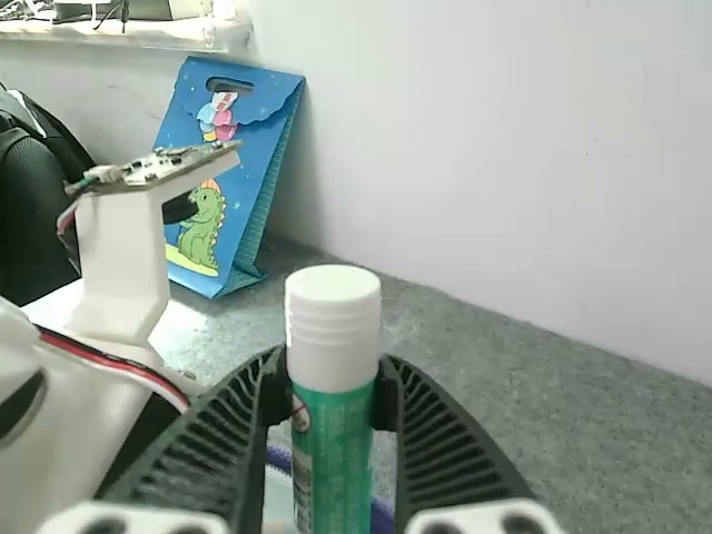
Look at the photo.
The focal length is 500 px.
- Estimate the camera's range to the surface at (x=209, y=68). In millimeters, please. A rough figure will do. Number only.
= 626
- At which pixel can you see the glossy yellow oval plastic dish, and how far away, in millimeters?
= no glossy yellow oval plastic dish visible
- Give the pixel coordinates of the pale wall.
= (x=501, y=146)
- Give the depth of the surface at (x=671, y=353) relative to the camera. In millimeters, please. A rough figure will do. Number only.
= 446
